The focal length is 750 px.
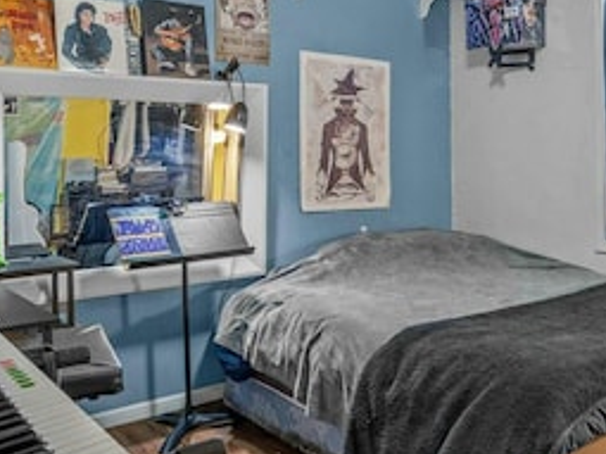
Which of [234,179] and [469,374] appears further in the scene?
[234,179]

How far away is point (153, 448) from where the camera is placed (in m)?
3.36

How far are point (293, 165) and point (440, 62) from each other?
1200 mm

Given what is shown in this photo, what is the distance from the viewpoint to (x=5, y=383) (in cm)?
88

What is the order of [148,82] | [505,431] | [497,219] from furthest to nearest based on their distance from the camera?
[497,219] > [148,82] > [505,431]

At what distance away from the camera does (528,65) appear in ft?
13.1

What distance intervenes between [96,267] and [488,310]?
1.70 metres

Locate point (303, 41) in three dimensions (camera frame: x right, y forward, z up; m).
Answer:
(0.01, 3.96, 0.97)

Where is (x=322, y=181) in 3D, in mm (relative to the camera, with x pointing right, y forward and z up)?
(114, 4087, 244)

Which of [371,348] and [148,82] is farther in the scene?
[148,82]

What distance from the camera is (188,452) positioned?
74 cm

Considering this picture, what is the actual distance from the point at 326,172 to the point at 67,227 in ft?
4.15

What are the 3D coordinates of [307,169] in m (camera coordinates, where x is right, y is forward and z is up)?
(0.04, 4.04, 0.30)

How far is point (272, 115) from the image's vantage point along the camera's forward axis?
12.8 feet

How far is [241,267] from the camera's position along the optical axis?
387cm

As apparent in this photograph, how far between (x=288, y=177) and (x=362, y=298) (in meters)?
1.11

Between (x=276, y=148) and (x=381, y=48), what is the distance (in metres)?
0.88

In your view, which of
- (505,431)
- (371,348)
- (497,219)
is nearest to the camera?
(505,431)

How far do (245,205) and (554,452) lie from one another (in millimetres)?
2289

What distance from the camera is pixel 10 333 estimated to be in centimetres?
173

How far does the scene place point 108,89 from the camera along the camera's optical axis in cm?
347

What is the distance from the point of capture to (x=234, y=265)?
386 centimetres

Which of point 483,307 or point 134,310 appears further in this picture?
point 134,310
